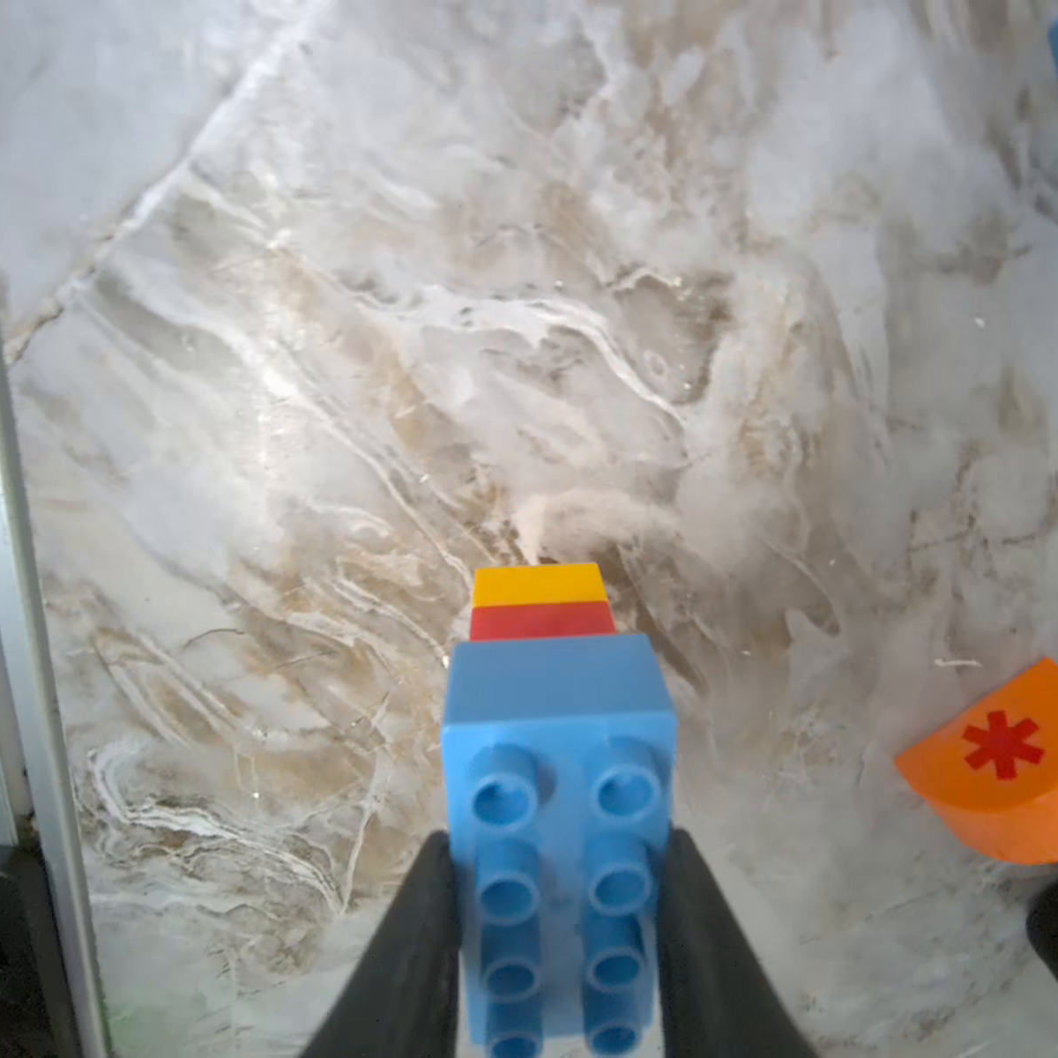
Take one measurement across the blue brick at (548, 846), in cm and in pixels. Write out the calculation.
True span ≈ 3.0 cm
Edge pixels: (451, 851), (665, 842)
Span in the image = √((665 − 451)² + (851 − 842)²) = 214 px
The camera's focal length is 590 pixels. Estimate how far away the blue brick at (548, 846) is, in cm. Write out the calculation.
Depth = focal length × true span ÷ span in the image = 590 × 3.0 ÷ 214 = 8.3 cm
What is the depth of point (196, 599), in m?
0.19
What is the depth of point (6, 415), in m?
0.17
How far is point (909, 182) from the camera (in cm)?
15.5
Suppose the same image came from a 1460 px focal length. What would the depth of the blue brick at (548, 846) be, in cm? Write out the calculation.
Depth = focal length × true span ÷ span in the image = 1460 × 3.0 ÷ 214 = 20.5 cm
